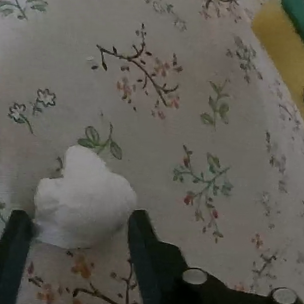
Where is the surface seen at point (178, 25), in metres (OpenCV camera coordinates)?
(0.019, -0.078, 0.183)

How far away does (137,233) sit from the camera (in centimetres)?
9.5

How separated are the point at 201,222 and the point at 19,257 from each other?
0.108 metres

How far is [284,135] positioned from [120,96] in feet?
0.492

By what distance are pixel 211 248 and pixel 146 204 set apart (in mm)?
51

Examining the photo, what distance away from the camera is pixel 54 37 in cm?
13.4

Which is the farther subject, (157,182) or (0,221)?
(157,182)

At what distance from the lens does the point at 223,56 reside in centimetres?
20.3

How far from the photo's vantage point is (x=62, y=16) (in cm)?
13.8

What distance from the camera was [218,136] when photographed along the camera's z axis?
0.607 ft

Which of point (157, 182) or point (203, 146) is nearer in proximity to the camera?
point (157, 182)

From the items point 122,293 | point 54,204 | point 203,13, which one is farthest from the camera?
point 203,13

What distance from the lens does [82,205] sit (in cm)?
10.3

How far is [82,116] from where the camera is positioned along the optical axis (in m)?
0.136

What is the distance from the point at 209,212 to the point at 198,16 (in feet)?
0.415

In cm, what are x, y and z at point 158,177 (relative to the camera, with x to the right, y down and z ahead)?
(0.4, 1.3, 15.5)

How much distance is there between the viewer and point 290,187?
0.229 meters
